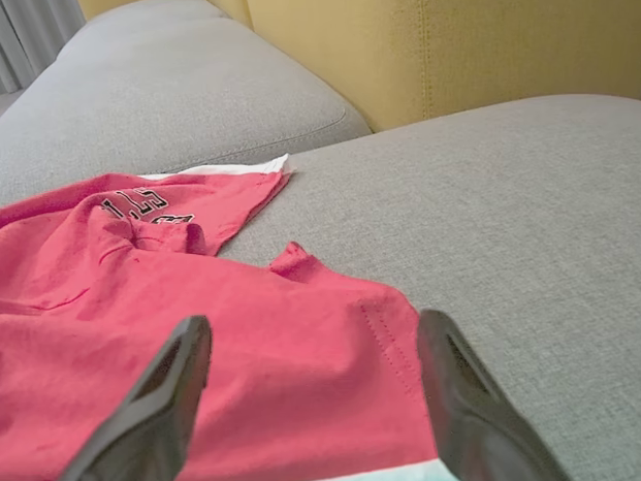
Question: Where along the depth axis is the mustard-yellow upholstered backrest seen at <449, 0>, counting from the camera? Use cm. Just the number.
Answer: 52.0

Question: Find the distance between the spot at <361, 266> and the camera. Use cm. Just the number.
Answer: 24.9

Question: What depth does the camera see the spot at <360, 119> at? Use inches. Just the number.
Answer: 25.4

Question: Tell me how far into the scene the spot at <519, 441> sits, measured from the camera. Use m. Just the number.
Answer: 0.073

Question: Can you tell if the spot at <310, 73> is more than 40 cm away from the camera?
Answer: yep

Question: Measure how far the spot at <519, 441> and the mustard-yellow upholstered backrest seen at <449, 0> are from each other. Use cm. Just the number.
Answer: 52.6

